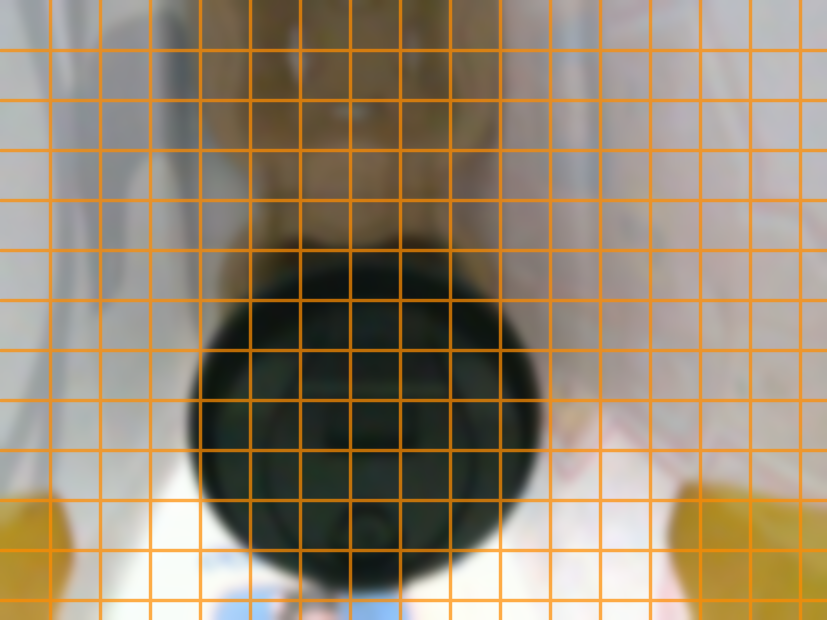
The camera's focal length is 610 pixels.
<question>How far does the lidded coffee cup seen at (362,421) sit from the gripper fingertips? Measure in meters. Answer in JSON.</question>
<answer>{"estimate_m": 0.036}</answer>
